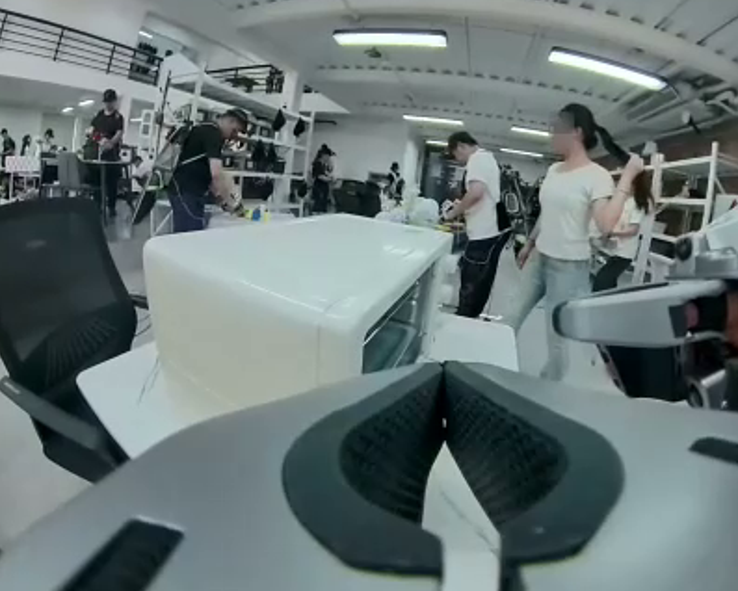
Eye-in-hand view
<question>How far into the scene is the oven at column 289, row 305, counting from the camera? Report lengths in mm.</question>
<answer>Approximately 197 mm</answer>
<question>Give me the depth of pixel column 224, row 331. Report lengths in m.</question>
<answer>Approximately 0.234 m</answer>
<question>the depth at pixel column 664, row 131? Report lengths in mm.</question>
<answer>Approximately 2108 mm</answer>
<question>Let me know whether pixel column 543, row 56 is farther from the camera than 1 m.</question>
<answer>Yes</answer>
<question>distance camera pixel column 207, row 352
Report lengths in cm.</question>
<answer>Approximately 25.6 cm</answer>
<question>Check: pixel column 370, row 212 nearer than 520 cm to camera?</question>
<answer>Yes</answer>
